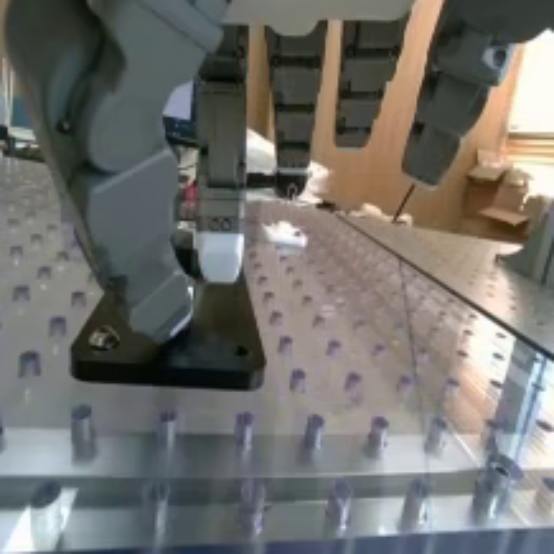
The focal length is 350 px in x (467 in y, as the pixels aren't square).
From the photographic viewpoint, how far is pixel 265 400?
0.127 meters

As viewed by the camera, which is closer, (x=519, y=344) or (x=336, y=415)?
(x=336, y=415)

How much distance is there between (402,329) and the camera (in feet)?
0.679

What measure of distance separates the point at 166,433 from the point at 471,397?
130 millimetres

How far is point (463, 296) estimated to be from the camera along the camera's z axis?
0.964 feet

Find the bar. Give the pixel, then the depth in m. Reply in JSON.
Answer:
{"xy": [181, 359], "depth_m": 0.125}

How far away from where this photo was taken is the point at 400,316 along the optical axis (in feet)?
0.734

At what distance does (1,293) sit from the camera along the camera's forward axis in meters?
0.159

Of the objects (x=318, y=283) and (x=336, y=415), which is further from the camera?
(x=318, y=283)

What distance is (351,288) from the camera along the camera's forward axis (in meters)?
0.256

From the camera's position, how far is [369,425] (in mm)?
125

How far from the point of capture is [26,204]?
293 mm

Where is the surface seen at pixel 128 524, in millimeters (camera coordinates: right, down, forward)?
(-35, 43, 81)

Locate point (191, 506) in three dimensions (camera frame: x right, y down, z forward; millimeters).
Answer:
(-21, 43, 87)

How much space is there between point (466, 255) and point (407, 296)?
26.0 centimetres

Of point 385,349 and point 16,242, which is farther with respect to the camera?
point 16,242

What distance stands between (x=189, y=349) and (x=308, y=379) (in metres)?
0.049

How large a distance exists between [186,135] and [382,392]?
1098mm
